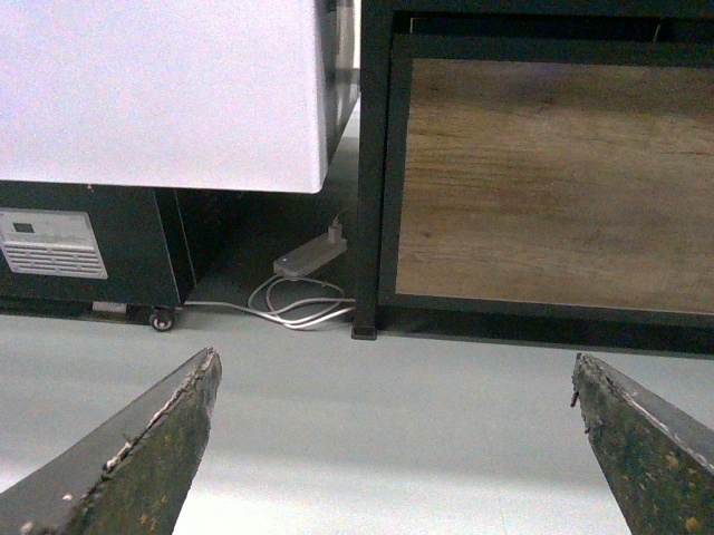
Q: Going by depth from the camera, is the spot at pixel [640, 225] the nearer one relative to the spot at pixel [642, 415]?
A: No.
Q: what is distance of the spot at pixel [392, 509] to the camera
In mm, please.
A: 644mm or so.
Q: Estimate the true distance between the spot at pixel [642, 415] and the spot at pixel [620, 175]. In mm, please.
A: It's about 736mm.
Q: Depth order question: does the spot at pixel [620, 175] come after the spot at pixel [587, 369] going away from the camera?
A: Yes.
